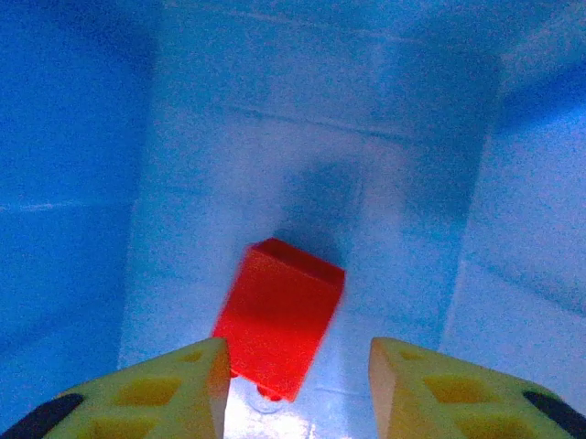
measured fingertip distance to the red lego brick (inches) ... 0.7
